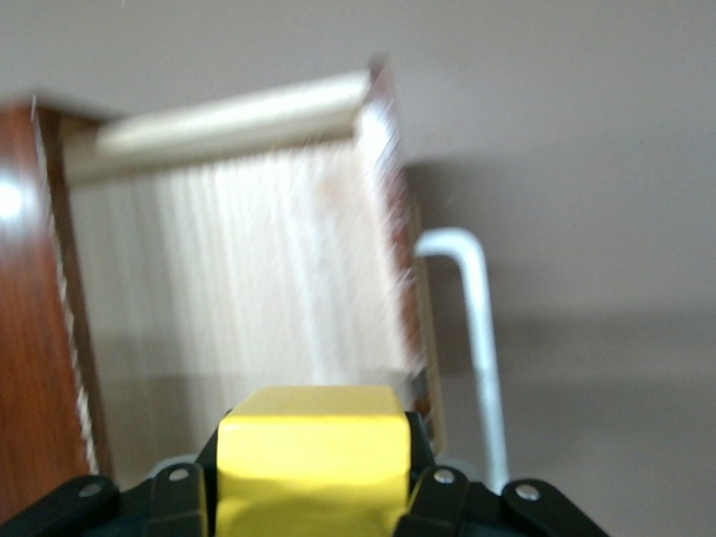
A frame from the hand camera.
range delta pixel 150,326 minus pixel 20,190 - 2.5 inches
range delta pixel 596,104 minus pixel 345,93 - 4.3 inches
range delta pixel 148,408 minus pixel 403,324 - 3.7 inches
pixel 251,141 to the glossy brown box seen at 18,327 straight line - 6.7 inches
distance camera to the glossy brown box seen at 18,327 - 9.9 inches
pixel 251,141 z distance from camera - 10.9 inches
